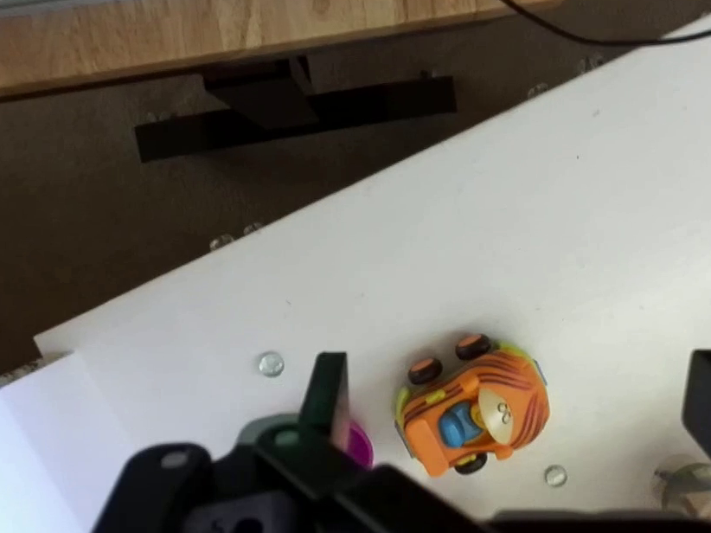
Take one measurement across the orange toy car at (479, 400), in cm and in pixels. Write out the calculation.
Real span ≈ 11.2 cm
Endpoints: (404, 440), (540, 369)
Apparent span = √((540 - 404)² + (440 - 369)²) = 153 px
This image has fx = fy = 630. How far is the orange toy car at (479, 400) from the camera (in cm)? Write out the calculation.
Depth = focal length · real span / apparent span = 630 · 11.2 / 153 = 46.1 cm
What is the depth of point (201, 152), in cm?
127.2
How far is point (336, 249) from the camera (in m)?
0.495
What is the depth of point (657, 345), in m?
0.515
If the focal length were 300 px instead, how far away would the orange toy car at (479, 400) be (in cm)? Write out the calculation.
Depth = focal length · real span / apparent span = 300 · 11.2 / 153 = 22.0 cm
